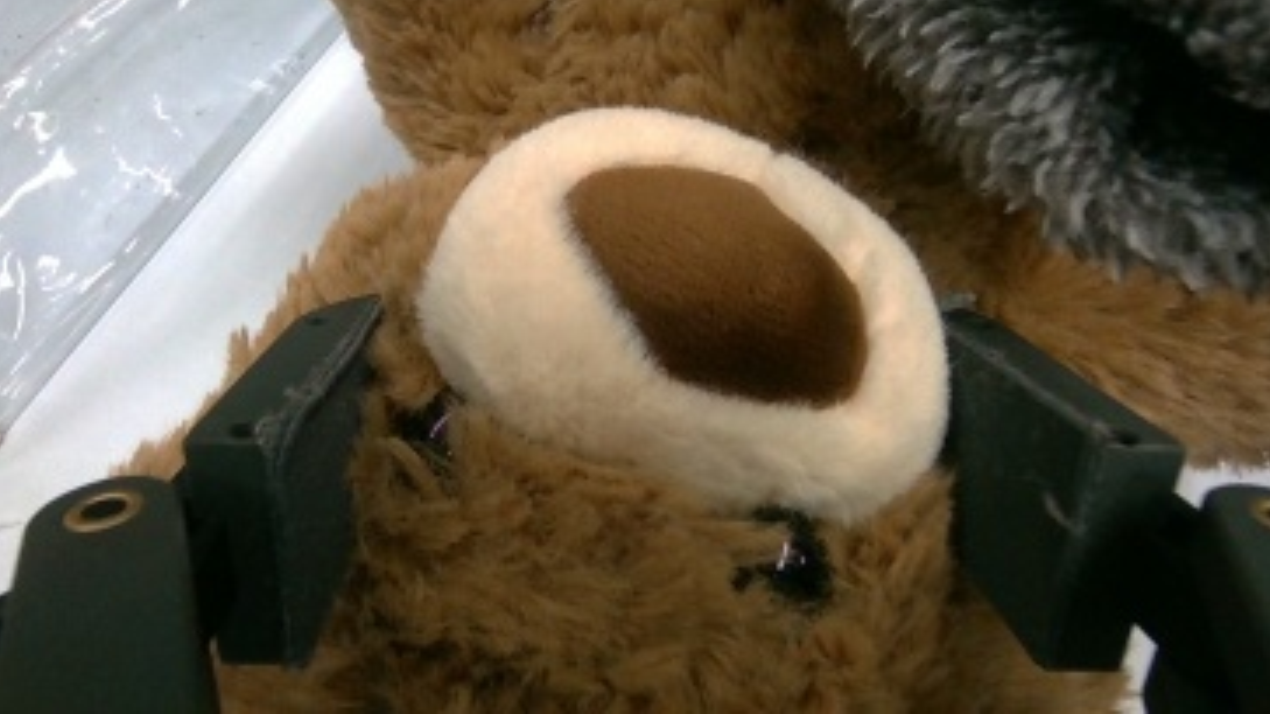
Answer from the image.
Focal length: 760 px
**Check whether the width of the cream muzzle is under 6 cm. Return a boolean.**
True

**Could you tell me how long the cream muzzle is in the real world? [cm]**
5.5

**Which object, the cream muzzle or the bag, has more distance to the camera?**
bag

